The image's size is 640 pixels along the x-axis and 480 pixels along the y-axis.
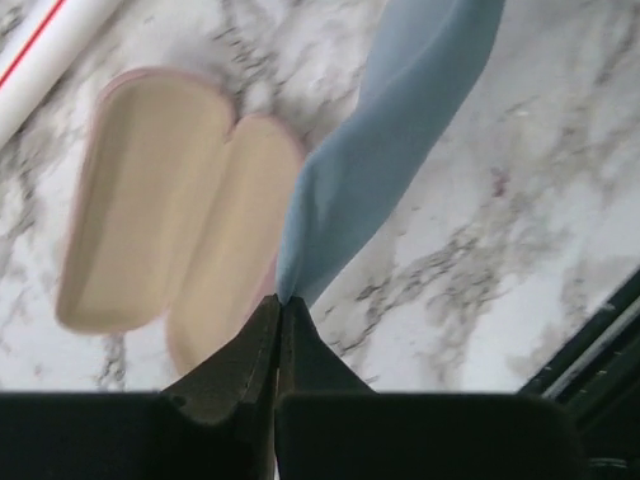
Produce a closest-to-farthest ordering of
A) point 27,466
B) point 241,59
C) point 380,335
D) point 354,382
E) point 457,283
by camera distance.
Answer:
point 27,466 → point 354,382 → point 241,59 → point 457,283 → point 380,335

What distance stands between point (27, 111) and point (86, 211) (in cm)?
6.2

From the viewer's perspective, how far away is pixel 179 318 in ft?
0.975

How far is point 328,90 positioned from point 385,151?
85mm

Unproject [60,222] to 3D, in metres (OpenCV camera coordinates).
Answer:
(-0.156, -0.010, 0.294)

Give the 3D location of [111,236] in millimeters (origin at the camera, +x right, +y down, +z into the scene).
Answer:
(-112, -2, 263)

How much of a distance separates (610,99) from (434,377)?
0.168 metres

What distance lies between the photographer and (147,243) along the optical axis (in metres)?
0.285

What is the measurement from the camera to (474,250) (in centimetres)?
24.5

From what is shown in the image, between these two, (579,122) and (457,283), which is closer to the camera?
(579,122)

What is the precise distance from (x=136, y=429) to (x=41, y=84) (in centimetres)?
24.8

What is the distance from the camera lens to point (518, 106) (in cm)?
21.1

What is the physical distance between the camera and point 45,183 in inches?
11.14

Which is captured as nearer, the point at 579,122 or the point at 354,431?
the point at 354,431

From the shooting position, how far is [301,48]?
0.718 feet

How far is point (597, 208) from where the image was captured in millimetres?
223

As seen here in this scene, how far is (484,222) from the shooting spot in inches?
9.35

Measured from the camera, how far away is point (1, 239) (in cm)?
31.1

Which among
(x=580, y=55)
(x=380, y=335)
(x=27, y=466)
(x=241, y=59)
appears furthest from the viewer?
(x=380, y=335)

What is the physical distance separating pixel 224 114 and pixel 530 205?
147 millimetres

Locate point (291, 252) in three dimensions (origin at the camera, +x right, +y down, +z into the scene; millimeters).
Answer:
(-8, 4, 146)

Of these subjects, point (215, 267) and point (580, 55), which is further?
point (215, 267)

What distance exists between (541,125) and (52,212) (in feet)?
0.878
